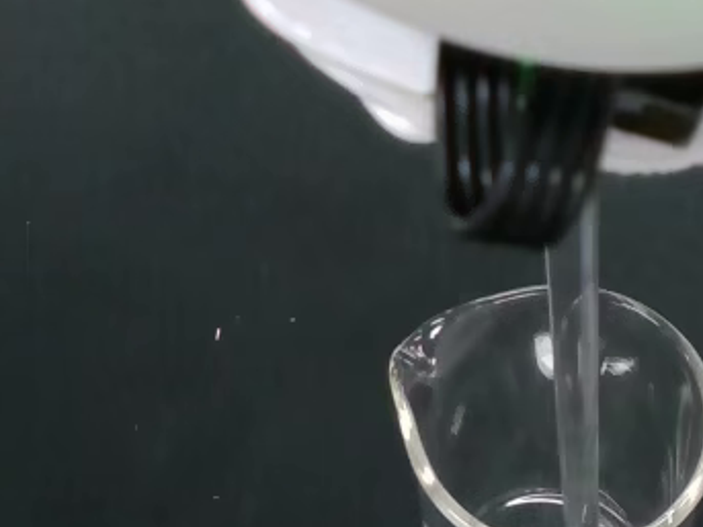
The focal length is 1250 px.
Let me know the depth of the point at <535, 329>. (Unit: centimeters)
Approximately 28.9 cm.
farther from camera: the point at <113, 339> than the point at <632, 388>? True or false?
True.
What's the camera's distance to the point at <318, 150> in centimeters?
Approximately 44.8 cm.
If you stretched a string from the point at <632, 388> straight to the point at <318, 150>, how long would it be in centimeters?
Approximately 18.8 cm.
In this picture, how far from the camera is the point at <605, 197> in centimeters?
Approximately 42.1 cm.
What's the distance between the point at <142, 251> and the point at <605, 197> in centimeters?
Approximately 15.7 cm.
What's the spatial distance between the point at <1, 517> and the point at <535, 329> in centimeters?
Approximately 17.9 cm.
